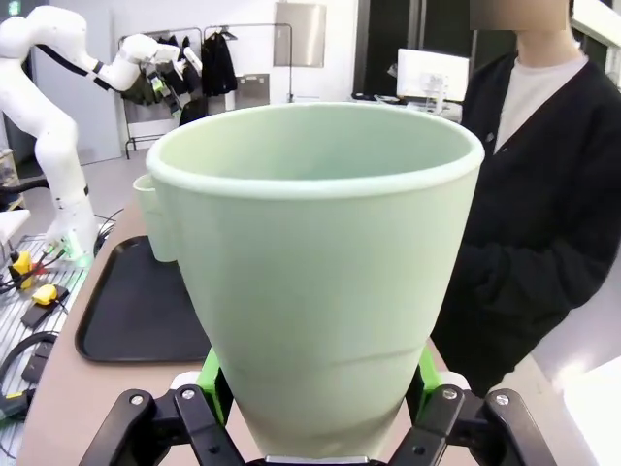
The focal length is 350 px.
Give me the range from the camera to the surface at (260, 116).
~11.2 cm
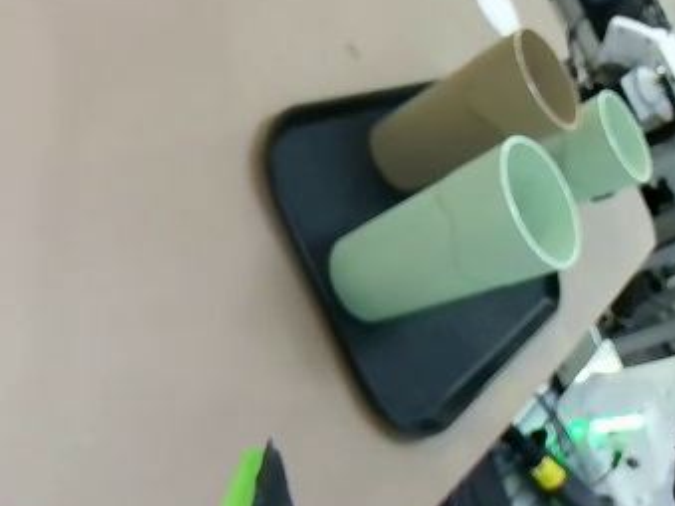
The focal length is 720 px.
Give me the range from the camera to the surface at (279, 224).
~49.9 cm
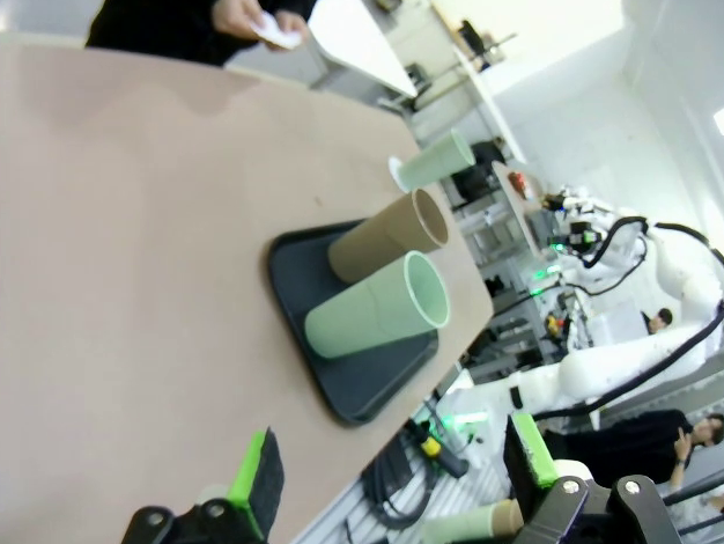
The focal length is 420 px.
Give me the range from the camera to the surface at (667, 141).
~351.2 cm
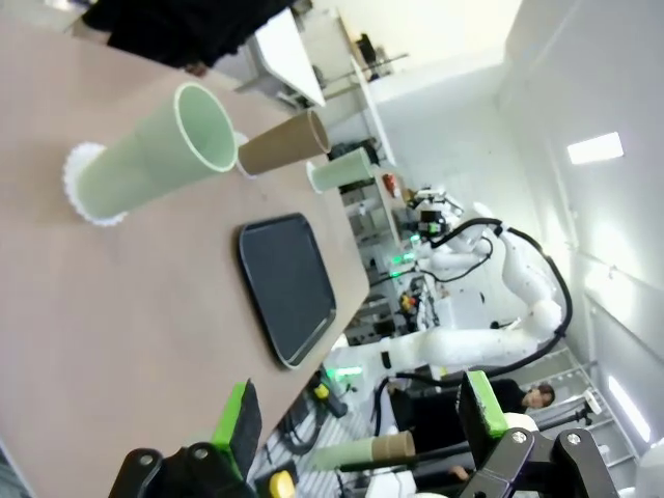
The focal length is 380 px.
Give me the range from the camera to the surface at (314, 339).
~74.8 cm
